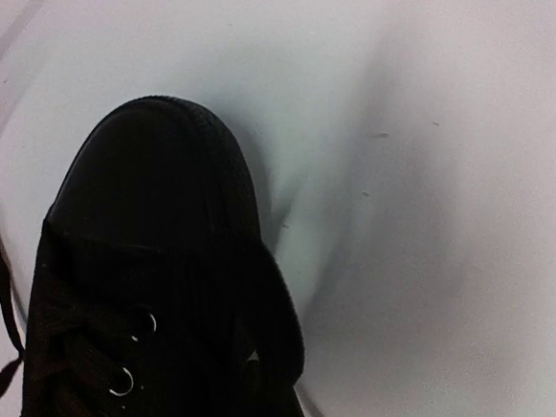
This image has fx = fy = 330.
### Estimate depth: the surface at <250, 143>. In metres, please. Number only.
0.127

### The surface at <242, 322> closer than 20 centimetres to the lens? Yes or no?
yes

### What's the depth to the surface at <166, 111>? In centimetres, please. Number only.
10.3

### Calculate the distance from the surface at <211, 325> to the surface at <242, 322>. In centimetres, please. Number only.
0.8

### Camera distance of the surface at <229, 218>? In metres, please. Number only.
0.089

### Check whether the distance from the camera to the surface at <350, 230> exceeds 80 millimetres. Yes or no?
yes

